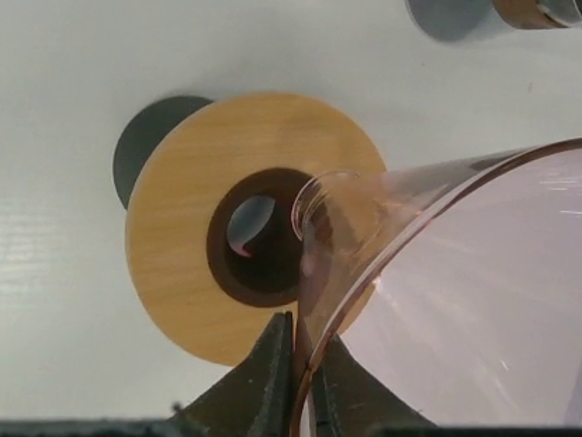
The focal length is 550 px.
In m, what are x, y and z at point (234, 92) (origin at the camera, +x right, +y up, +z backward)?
(-0.036, 0.080, -0.356)

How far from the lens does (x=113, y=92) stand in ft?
1.070

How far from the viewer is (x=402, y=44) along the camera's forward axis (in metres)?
0.399

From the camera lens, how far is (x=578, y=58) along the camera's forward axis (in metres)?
0.476

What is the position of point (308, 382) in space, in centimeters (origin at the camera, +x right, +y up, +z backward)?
(0.3, -2.9, -9.4)

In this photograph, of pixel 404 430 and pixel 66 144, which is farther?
pixel 66 144

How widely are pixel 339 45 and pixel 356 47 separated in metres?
0.013

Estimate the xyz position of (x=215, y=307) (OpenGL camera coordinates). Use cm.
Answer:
(-3.2, -3.7, -23.1)

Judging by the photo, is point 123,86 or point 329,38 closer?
point 123,86

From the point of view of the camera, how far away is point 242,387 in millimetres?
89

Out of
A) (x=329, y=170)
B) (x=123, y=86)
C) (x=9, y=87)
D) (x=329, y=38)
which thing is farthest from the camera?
(x=329, y=38)

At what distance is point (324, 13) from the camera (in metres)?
0.368

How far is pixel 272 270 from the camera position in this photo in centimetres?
24.5

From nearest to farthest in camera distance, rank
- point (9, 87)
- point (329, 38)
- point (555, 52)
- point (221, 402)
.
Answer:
point (221, 402) < point (9, 87) < point (329, 38) < point (555, 52)

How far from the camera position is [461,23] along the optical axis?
0.415 meters

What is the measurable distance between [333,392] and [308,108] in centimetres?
15.9

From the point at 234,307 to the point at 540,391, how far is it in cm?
12.6

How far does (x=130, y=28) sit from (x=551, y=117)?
0.358 m

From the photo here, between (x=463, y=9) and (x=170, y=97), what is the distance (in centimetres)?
22.6

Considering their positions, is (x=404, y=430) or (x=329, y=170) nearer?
(x=404, y=430)

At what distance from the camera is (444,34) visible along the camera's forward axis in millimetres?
412

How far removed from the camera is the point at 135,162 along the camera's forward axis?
33.6 centimetres

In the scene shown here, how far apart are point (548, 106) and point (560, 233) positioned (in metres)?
0.341
